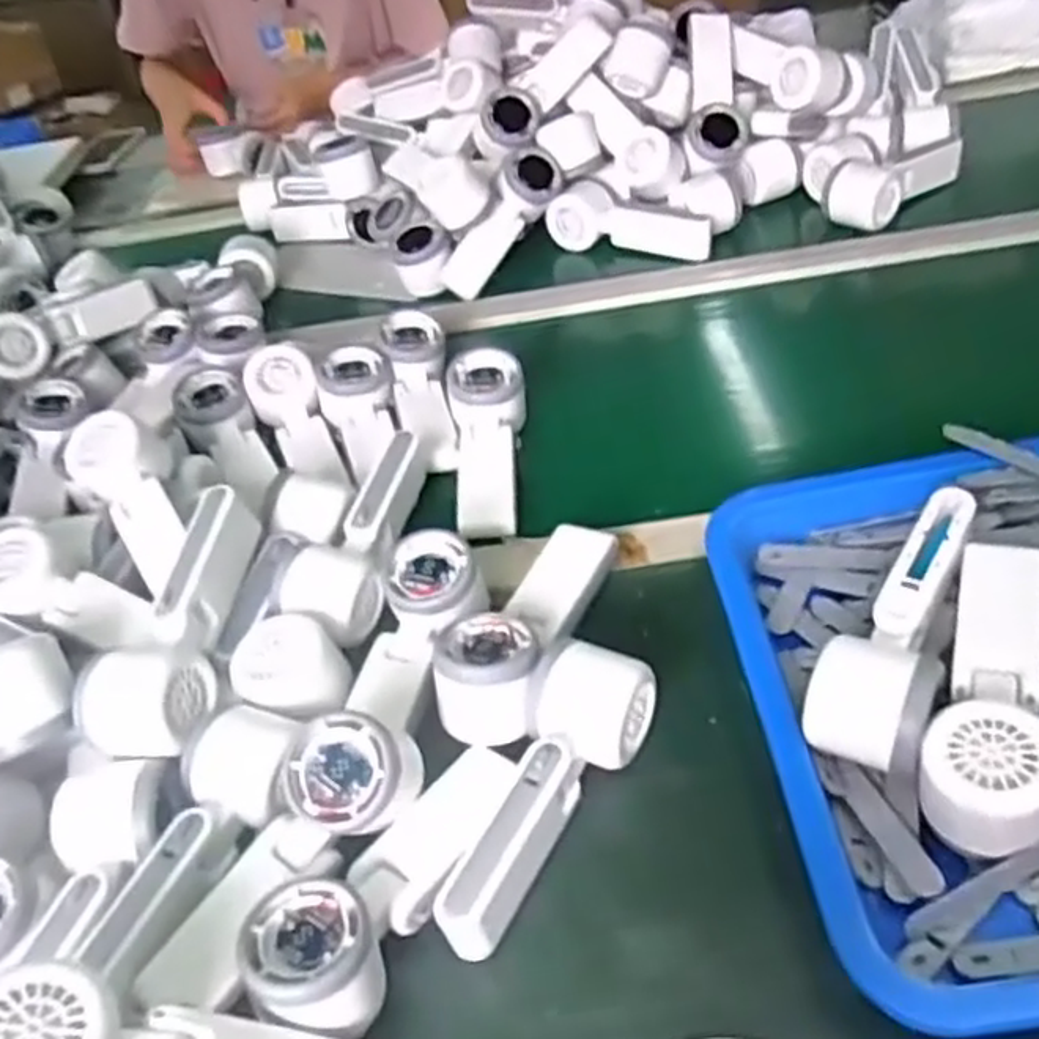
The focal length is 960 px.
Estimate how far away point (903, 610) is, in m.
0.469
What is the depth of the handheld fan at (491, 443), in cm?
70.0
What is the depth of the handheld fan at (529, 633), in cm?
56.4
